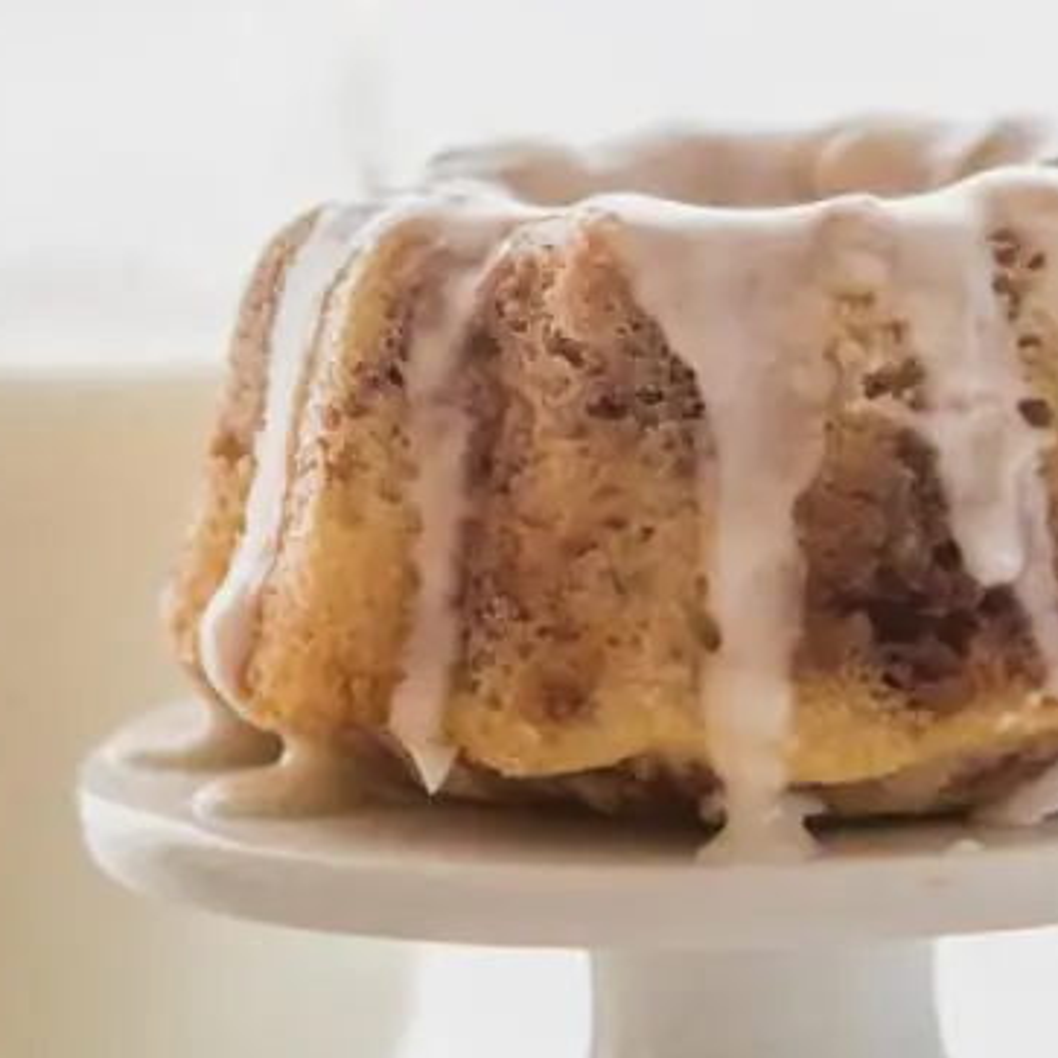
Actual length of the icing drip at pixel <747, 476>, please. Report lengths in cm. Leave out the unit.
5.2
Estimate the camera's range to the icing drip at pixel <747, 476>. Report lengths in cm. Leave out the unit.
46.7
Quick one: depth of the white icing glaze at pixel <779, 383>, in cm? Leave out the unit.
46.6
